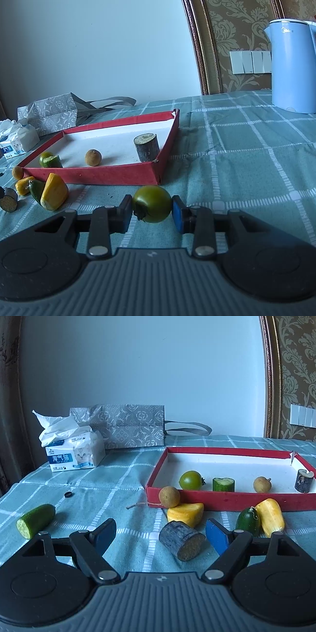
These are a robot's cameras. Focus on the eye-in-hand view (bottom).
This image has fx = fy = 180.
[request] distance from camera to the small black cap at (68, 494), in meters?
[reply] 0.298
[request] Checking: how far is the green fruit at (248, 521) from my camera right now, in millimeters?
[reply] 176
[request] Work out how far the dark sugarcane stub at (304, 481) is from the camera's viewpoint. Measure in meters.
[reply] 0.243
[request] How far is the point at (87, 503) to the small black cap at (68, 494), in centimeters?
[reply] 5.3
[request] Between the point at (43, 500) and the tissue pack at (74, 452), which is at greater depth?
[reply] tissue pack at (74, 452)
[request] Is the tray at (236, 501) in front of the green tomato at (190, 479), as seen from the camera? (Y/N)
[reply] Y
